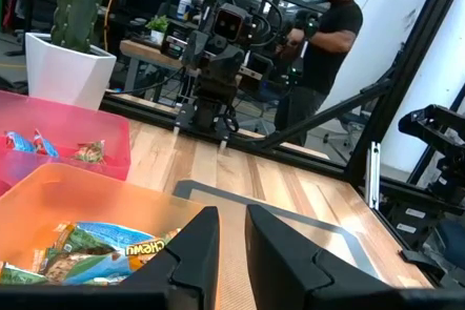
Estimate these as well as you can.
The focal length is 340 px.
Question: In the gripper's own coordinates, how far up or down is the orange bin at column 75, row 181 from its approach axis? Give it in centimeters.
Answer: The gripper's vertical error to the orange bin at column 75, row 181, expressed in its own frame, is 8.4 cm down.

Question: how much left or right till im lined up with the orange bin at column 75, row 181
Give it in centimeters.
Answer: Centering the tool tip on the orange bin at column 75, row 181 calls for a sideways translation of 14.4 cm left.

